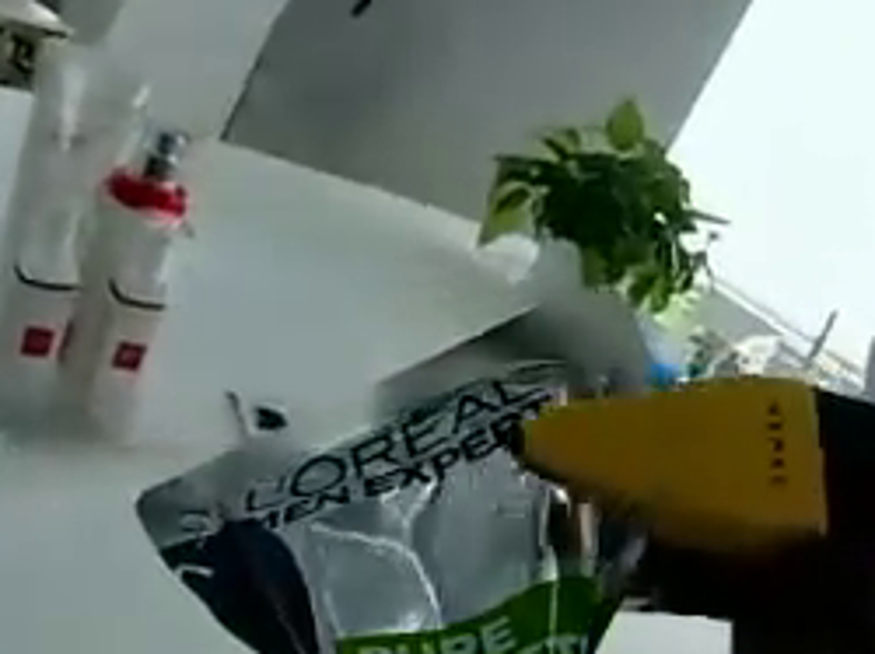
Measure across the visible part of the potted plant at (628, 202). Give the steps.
Actual size ≈ 36.2 cm
Endpoints: (519, 151), (709, 240)
Apparent size = sqrt((709 - 519)^2 + (240 - 151)^2) = 210 px
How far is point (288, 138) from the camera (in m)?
3.41
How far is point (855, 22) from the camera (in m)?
2.16
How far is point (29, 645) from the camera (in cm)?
22.5
